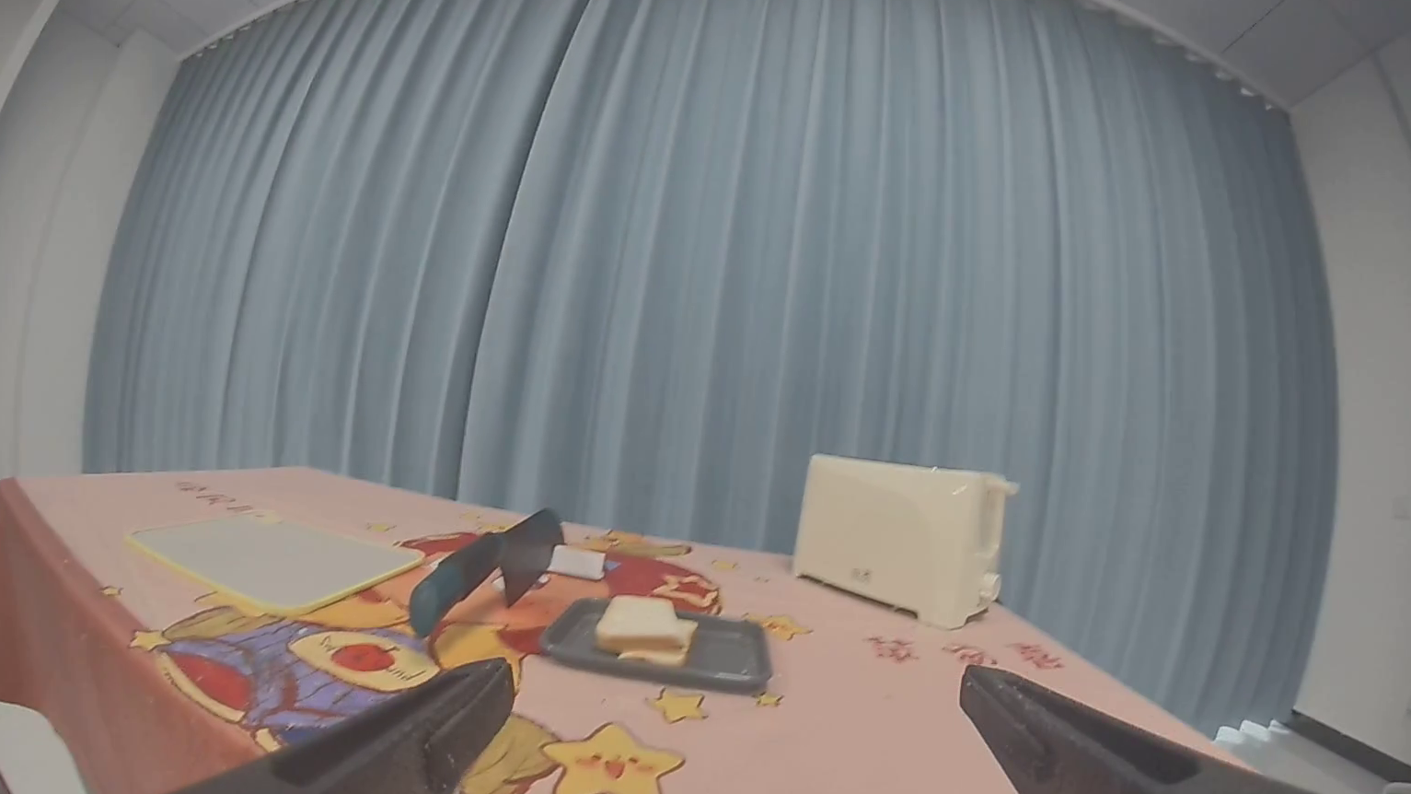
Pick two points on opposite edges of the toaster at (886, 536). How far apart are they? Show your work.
True size ≈ 23.4 cm
Edge pixels: (798, 522), (998, 556)
Apparent size = √((998 − 798)² + (556 − 522)²) = 203 px
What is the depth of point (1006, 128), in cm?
114.8
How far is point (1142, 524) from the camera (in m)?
1.14
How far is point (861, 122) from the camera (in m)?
1.18
